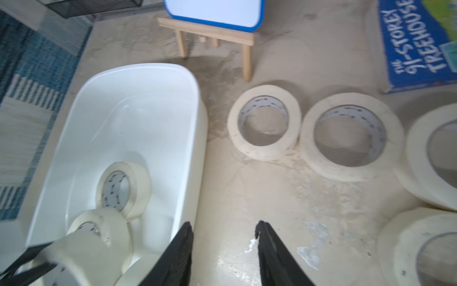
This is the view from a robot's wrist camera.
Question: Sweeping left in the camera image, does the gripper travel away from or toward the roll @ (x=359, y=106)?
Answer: away from

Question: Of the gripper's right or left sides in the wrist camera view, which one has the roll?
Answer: right

